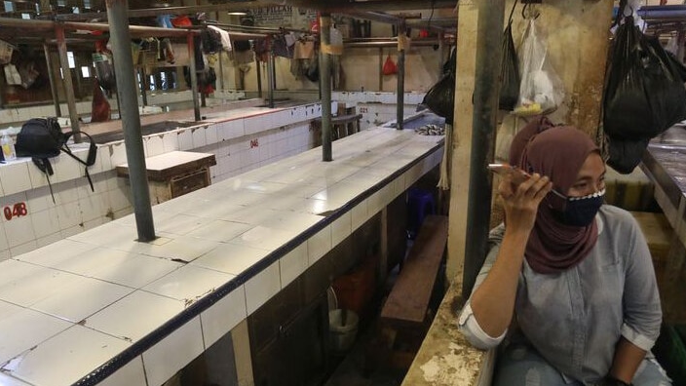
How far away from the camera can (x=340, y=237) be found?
3.54 m

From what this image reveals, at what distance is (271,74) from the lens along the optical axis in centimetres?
953

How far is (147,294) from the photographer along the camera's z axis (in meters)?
2.29

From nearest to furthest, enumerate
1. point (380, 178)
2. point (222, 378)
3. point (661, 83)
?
point (661, 83), point (222, 378), point (380, 178)

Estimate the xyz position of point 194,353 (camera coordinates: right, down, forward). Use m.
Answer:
(-0.72, 0.78, 2.23)

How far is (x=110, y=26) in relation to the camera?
8.48 feet

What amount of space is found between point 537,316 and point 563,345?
18 cm

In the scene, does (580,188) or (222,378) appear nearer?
(580,188)

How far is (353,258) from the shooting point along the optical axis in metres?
4.79

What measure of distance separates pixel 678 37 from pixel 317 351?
6.62 meters

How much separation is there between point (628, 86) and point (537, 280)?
1.22 metres

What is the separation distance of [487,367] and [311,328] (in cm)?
218

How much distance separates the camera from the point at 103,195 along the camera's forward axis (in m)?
5.41

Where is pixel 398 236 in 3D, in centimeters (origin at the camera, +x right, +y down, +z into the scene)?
(71, 56, 595)

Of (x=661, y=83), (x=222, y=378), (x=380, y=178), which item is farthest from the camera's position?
(x=380, y=178)

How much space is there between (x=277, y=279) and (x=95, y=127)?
16.8ft

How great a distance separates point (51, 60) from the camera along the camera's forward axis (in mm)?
6350

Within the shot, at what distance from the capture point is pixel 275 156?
900cm

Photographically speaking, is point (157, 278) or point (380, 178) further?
point (380, 178)

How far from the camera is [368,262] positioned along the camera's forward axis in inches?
195

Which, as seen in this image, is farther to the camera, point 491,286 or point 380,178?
point 380,178

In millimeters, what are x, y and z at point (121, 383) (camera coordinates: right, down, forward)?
(-883, 760, 1841)

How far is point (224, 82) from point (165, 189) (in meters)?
10.4
